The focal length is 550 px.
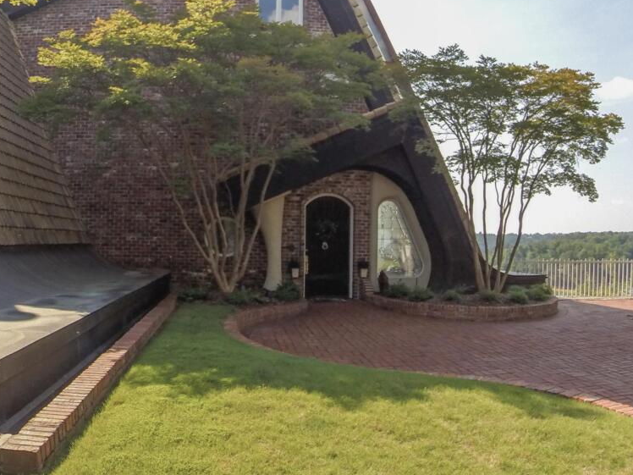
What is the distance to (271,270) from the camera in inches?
500

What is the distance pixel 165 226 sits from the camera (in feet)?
40.5

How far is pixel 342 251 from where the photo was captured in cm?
1312

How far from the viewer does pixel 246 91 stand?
8588 mm

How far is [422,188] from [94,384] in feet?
30.7

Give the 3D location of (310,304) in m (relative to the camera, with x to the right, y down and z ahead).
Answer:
(-0.13, 1.46, 12.05)

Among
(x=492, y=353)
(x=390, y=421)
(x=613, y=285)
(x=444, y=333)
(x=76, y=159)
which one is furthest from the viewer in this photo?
(x=613, y=285)

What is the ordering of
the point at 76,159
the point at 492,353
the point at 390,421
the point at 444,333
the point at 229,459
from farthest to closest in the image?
the point at 76,159
the point at 444,333
the point at 492,353
the point at 390,421
the point at 229,459

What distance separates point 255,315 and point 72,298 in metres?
3.65

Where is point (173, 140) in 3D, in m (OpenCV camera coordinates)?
(-3.10, -2.11, 11.67)

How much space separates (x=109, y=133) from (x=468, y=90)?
658 cm

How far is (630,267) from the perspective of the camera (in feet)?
53.4

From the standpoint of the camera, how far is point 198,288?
11.2 meters

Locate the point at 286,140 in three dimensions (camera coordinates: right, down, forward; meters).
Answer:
(-0.64, -2.03, 11.51)

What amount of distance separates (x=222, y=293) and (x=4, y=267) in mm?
4272

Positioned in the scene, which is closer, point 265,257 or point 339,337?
point 339,337

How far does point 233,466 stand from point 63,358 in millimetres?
2305

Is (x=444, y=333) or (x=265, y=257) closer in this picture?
(x=444, y=333)

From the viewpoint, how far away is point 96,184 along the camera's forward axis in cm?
1216

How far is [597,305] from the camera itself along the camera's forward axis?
13345mm

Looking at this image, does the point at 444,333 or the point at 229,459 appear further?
the point at 444,333

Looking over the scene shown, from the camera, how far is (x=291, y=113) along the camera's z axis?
10.0 m

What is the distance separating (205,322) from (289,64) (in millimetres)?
4541
